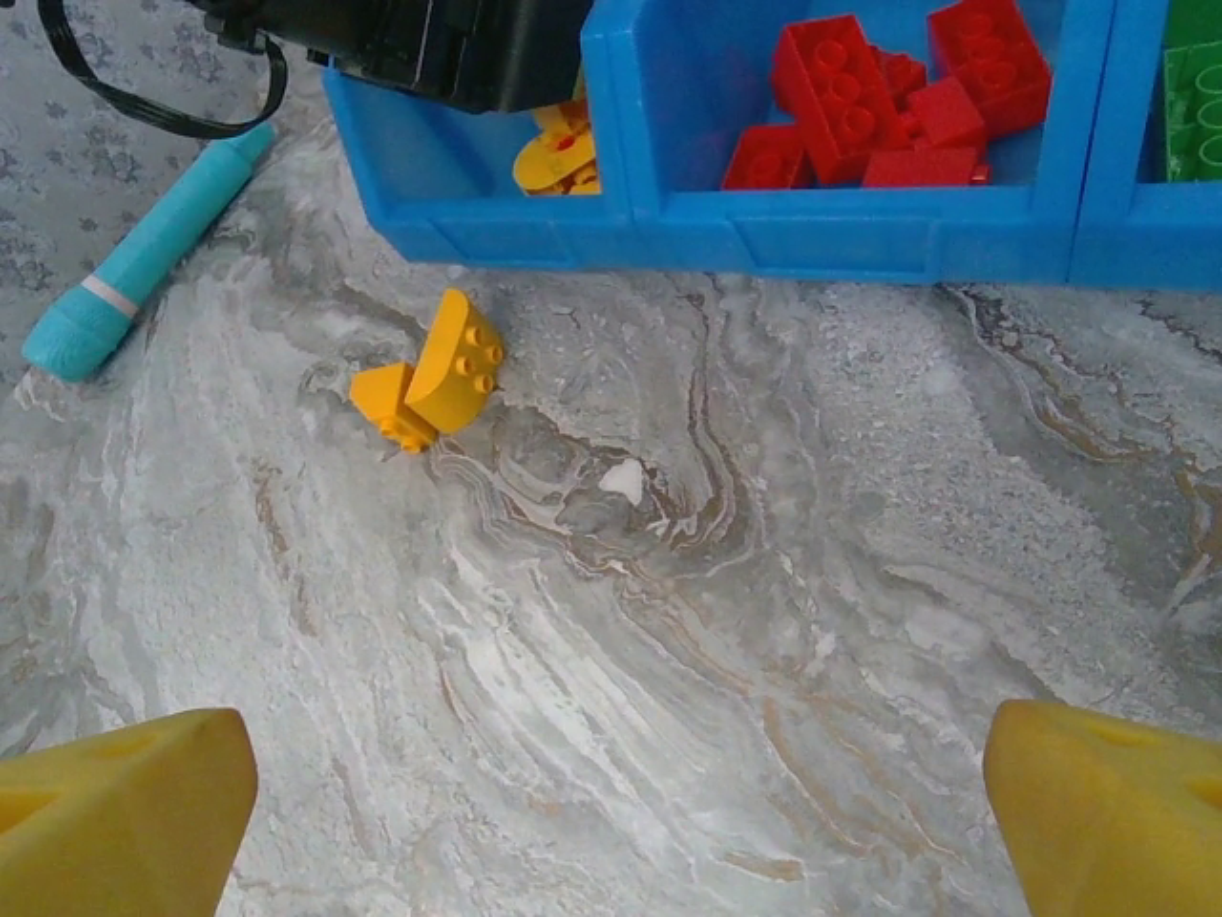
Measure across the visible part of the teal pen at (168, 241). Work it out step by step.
True span ~ 23.4 cm
Opposite edges: (44, 368), (274, 133)
Apparent span = sqrt((274 - 44)**2 + (368 - 133)**2) = 329 px
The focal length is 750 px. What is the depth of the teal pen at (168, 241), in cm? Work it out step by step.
Depth = focal length * true span / apparent span = 750 * 23.4 / 329 = 53.3 cm
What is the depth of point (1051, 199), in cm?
22.2
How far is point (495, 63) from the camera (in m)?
0.28
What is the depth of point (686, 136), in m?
0.30
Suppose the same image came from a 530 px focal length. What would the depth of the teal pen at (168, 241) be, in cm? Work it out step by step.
Depth = focal length * true span / apparent span = 530 * 23.4 / 329 = 37.7 cm
